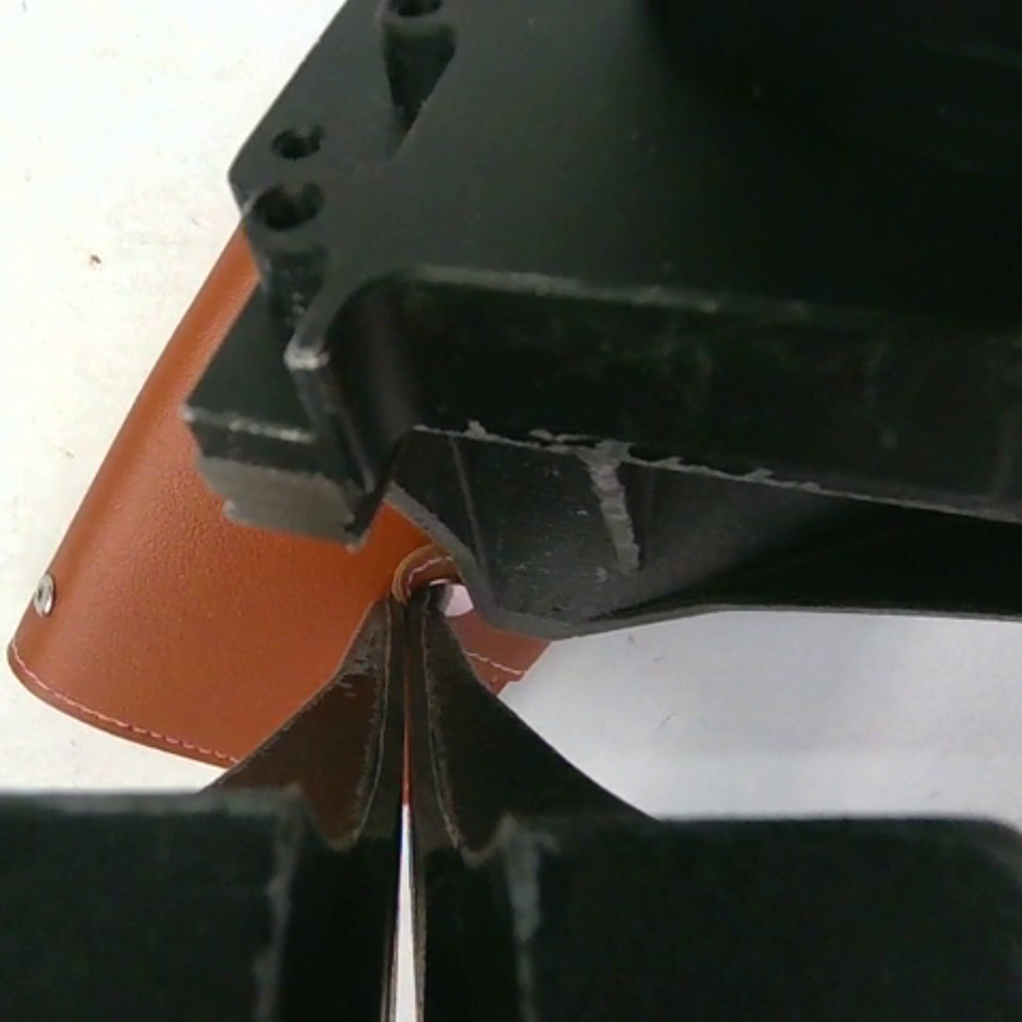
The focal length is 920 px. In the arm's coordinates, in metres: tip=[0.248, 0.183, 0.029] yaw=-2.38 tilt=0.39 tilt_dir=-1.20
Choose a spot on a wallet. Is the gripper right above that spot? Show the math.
Wallet: at (192, 618)
Where the gripper would land: (389, 548)
Gap right in the picture ≈ -0.035 m
Gap up in the picture ≈ 0.000 m
Picture right, in the arm's axes = (cos(yaw), sin(yaw)) = (cos(-2.38), sin(-2.38)) = (-0.724, -0.690)
Picture up, in the arm's axes = (-sin(yaw), cos(yaw)) = (0.690, -0.724)
Move = gap right × picture right + gap up × picture up = -0.035 × (-0.724, -0.690) + 0.000 × (0.690, -0.724) = (0.025, 0.024) m
Target = tip + move = (0.248, 0.183) + (0.025, 0.024) = (0.273, 0.207) m
Length of the move = √(0.025² + 0.024²) = 0.035 m
Lined up (within 0.02 m)? 0.035 ≥ 0.02, so no
